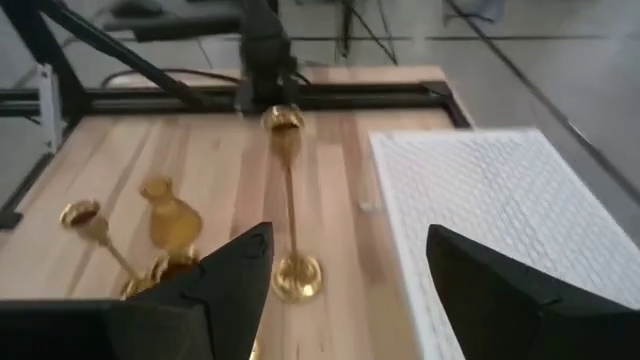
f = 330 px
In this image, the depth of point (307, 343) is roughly 36 cm.
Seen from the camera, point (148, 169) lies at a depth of 53 cm.
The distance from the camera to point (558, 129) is 204 cm.
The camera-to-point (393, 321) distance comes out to 38 cm.
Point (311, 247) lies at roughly 44 cm from the camera.
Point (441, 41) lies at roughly 284 cm from the camera.
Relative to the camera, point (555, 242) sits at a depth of 29 cm.
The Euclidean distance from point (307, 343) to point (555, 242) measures 27 cm.
